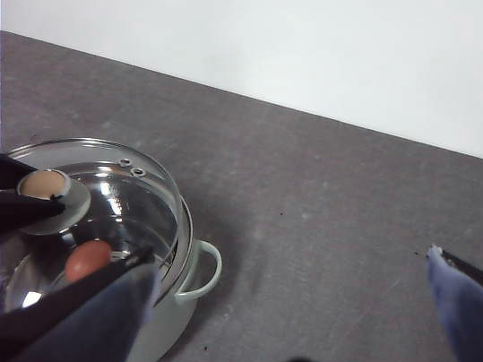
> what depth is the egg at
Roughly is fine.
about 0.42 m
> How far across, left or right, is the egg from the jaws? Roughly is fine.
0.21 m left
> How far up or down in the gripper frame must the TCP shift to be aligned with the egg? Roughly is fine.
0.16 m down
